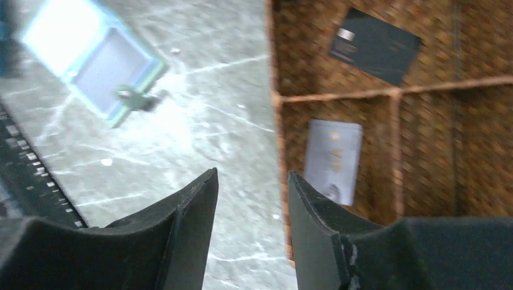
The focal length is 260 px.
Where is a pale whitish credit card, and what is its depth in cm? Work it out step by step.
Pixel: (334, 146)
Edge pixels: (306, 158), (358, 165)
Span in the image = √((358 − 306)² + (165 − 158)²) = 52 px
Real span ≈ 5.8 cm
Distance from the camera = focal length × real span ÷ span in the image = 260 × 5.8 ÷ 52 = 29.0 cm
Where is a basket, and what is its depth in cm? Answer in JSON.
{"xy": [435, 170], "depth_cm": 28.3}
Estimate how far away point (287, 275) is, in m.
0.314
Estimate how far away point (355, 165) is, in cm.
28.9
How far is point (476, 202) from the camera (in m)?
0.253
